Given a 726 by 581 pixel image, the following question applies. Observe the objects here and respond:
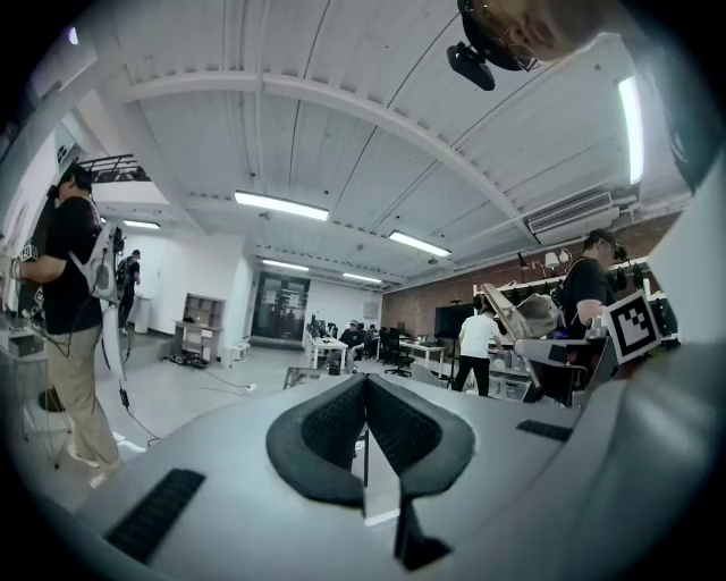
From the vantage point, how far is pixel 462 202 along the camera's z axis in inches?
82.92

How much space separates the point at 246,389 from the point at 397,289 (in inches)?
199.64

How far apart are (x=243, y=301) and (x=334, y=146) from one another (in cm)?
434.0

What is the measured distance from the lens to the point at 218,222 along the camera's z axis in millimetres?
2928

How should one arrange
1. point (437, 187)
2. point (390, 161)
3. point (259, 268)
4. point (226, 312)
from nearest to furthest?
point (390, 161), point (437, 187), point (226, 312), point (259, 268)

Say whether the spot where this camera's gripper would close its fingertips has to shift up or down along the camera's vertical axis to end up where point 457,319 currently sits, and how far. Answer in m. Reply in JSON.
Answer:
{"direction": "down", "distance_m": 0.600}

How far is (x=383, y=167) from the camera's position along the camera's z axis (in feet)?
5.715

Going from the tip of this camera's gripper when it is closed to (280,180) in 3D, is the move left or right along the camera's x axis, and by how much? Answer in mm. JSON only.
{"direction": "left", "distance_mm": 1152}

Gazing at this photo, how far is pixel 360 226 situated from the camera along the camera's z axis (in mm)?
3062

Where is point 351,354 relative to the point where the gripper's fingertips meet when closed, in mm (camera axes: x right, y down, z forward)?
(-275, 1214, 3080)

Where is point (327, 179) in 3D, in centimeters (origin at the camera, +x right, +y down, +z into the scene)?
(-48.9, -142.6, 198.4)

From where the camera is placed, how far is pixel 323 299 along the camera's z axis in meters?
5.419

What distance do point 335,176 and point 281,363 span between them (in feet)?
13.483

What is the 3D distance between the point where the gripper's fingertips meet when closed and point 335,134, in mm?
2052

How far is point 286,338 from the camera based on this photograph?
515.2 centimetres

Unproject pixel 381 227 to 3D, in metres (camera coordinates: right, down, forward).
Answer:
(0.308, -1.134, 3.027)

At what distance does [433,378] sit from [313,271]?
4.447 meters

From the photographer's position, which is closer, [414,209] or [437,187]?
[437,187]

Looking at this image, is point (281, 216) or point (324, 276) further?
point (324, 276)

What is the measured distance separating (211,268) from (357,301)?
427.6 cm

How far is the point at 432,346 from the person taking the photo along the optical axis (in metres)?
3.977

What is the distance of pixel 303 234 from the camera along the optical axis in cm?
346.9

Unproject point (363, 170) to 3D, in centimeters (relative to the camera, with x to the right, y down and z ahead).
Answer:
(-1.6, -142.1, 181.4)

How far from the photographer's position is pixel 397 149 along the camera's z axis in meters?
1.479

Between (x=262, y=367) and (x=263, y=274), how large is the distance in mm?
3175

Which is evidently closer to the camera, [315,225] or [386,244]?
[315,225]

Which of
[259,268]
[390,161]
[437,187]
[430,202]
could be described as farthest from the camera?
[259,268]
